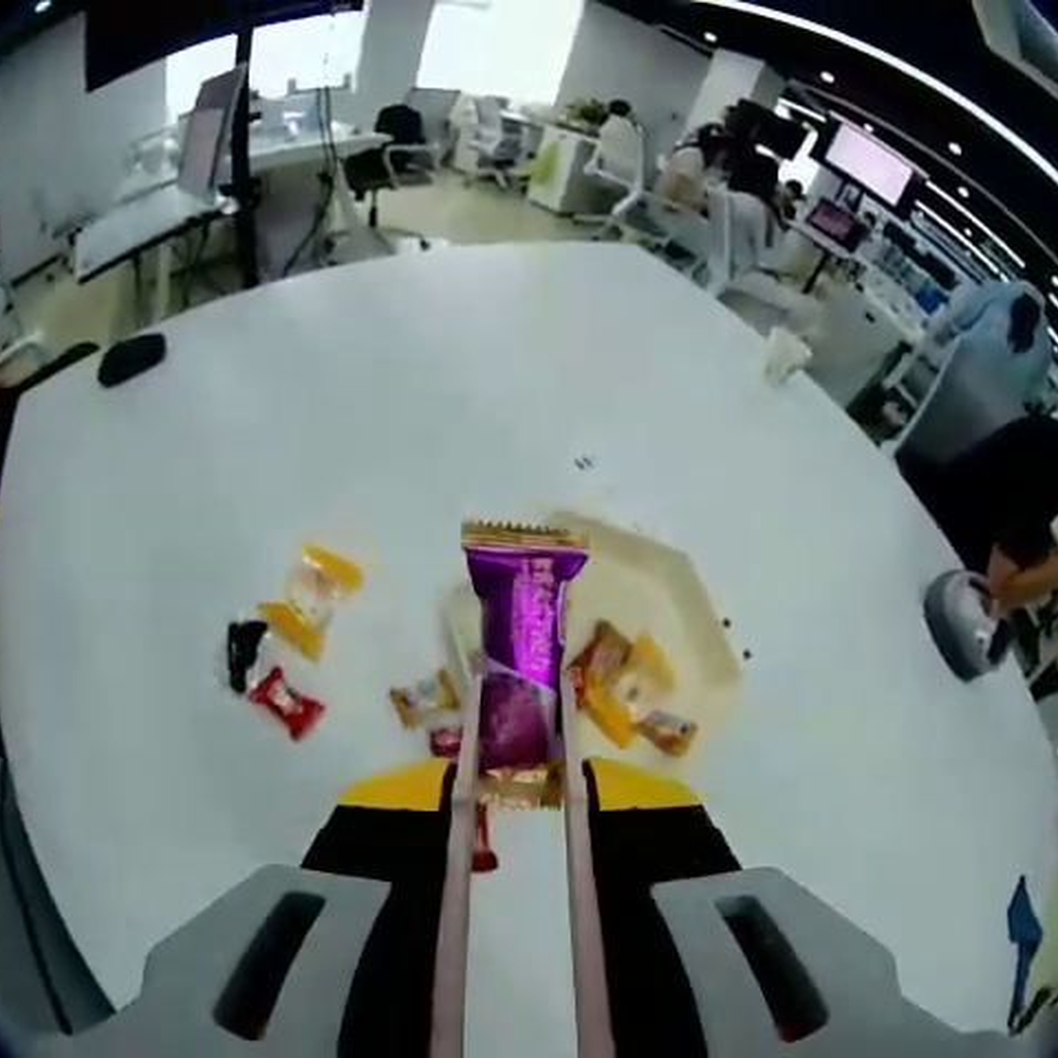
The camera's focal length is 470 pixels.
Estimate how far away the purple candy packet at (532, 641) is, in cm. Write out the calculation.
Actual size ≈ 7.1 cm
Opposite edges: (524, 525), (541, 763)
Apparent size = √((541 - 524)² + (763 - 525)²) = 239 px
Distance = focal length · actual size / apparent size = 470 · 7.1 / 239 = 14.0 cm
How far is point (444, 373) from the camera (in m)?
0.468
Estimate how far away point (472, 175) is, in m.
3.278
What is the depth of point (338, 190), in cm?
148.3
